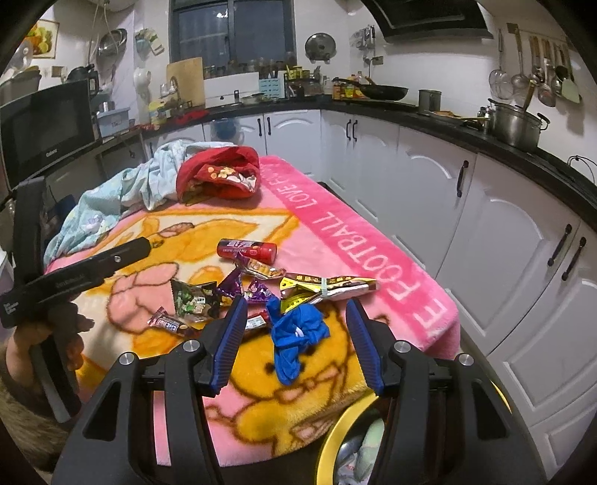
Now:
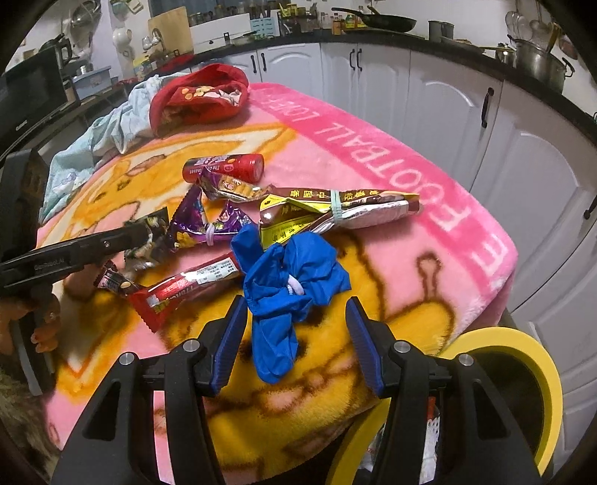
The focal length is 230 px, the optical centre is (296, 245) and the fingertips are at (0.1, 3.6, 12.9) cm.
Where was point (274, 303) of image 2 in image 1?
[289, 340]
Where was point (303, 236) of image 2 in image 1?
[304, 305]
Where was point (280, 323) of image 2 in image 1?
[292, 351]
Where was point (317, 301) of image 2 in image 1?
[311, 341]
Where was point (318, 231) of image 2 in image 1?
[313, 303]
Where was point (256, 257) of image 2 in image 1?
[279, 316]
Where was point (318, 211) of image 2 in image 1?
[313, 291]
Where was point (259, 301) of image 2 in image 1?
[280, 339]
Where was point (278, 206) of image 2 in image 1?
[291, 288]
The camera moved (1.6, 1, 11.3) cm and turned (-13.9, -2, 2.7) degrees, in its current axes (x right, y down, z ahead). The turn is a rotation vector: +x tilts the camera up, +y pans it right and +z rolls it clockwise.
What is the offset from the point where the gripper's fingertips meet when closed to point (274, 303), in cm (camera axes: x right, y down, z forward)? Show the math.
Same point in image 1: (289, 340)
Lens distortion: small
With the camera's turn undone = (289, 340) rotated by (13.9, 2, -2.7) degrees = (300, 280)
Shift in x = 300 - 274 = 26 px
Pixels from centre = 300 - 296 = 4 px
Depth = (focal length * move right - pixels from centre * move ahead) / shift = (230 * 1.6 - 4 * 11.3) / 26 = (368 - 45.2) / 26 = 322.8 / 26 = 12.4 cm
Right of the camera = (x - centre x) * depth / focal length = (274 - 296) * 12.4 / 230 = -1.2 cm
Down from the camera = (y - centre y) * depth / focal length = (303 - 245) * 12.4 / 230 = 3.1 cm
Offset = (right, down, depth) - fingertips = (-1.2, 3.1, 12.4) - (0.1, 3.6, 12.9) = (-1.3, -0.5, -0.5) cm
Would the fingertips close on that exact spot? yes
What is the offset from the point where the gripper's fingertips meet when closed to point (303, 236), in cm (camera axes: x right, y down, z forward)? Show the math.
Same point in image 1: (304, 305)
Lens distortion: too large to triangulate
Depth by eye: about 14.1 cm
Right of the camera = (x - centre x) * depth / focal length = (303 - 296) * 14.1 / 230 = 0.4 cm
Down from the camera = (y - centre y) * depth / focal length = (236 - 245) * 14.1 / 230 = -0.6 cm
Offset = (right, down, depth) - fingertips = (0.4, -0.6, 14.1) - (0.1, 3.6, 12.9) = (0.3, -4.2, 1.2) cm
Would the fingertips close on that exact spot? no
